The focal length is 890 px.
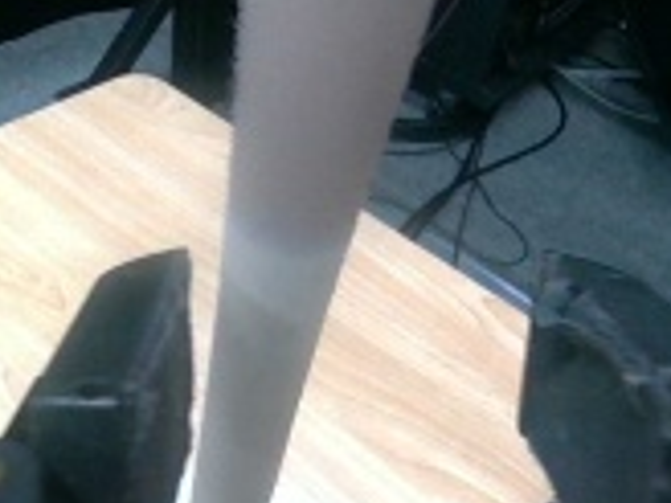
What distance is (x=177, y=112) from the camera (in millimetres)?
634

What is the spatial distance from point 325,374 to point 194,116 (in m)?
0.247

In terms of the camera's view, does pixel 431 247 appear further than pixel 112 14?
No

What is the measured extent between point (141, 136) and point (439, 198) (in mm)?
1068

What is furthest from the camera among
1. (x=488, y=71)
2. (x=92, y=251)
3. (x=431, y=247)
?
(x=488, y=71)

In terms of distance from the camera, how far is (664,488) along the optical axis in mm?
76

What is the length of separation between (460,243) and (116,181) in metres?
1.054

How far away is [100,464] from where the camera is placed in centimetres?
7.1

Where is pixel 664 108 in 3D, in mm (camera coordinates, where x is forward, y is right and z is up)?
(1866, 665, 289)

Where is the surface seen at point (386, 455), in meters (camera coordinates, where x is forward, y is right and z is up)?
(0.441, 0.025, -0.102)

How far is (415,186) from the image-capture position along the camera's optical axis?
1.672 meters

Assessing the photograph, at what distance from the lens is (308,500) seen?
16.18 inches

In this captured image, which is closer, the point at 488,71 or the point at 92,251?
the point at 92,251

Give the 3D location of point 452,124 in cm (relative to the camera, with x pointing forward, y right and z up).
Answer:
(179.3, 22.7, 24.9)

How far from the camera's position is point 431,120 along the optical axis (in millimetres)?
1780

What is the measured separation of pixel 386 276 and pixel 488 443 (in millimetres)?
125

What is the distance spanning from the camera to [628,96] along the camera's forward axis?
199.0 centimetres

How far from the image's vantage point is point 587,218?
5.467ft

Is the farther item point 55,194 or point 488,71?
point 488,71

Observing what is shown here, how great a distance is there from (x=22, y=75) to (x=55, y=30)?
16.7 cm

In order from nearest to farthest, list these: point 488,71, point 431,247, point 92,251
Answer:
1. point 92,251
2. point 431,247
3. point 488,71

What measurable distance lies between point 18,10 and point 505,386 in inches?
53.47

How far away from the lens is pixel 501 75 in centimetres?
177.0
